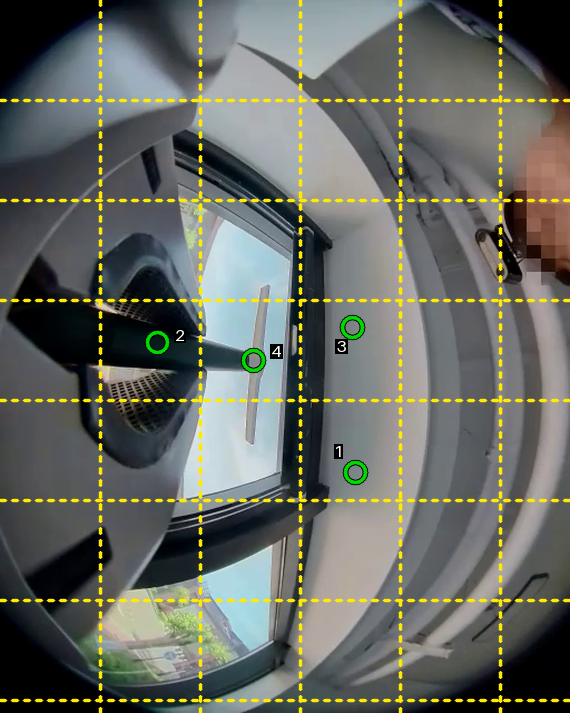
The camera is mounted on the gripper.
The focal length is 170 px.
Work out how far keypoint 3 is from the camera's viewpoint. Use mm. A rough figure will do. Looks like 492mm.
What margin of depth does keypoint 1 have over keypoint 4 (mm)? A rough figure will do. The gap is 241mm.
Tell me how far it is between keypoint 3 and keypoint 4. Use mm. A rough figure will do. ~420mm
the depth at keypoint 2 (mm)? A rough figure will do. Depth: 64mm.
